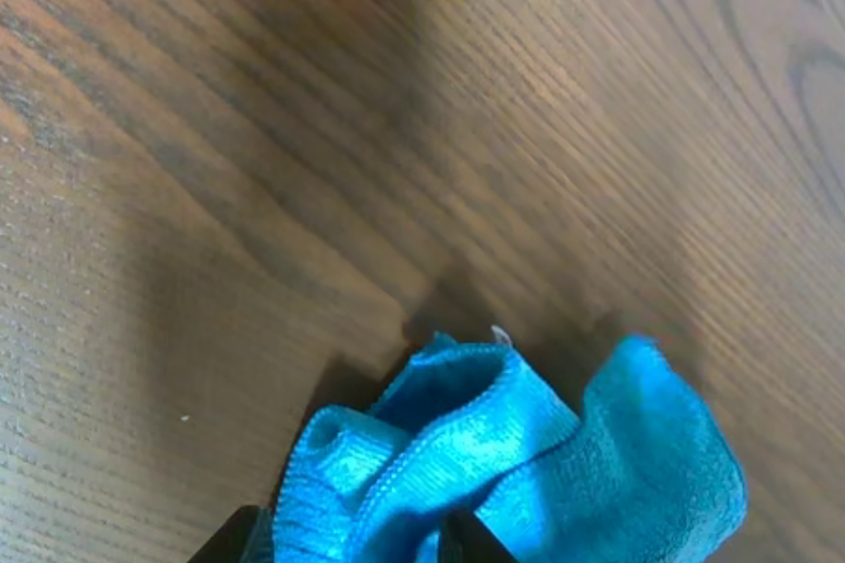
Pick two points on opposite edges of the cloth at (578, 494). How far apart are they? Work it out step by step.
Real size ≈ 16.4 cm
Endpoints: (280, 494), (745, 494)
Apparent size = 745 - 280 = 465 px
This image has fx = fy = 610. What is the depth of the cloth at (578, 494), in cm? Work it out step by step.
Distance from the camera = focal length × real size / apparent size = 610 × 16.4 / 465 = 21.5 cm
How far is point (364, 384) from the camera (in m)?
0.218
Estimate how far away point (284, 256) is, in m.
0.201
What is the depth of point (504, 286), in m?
0.244
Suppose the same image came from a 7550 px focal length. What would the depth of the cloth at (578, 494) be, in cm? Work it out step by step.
Distance from the camera = focal length × real size / apparent size = 7550 × 16.4 / 465 = 266.3 cm
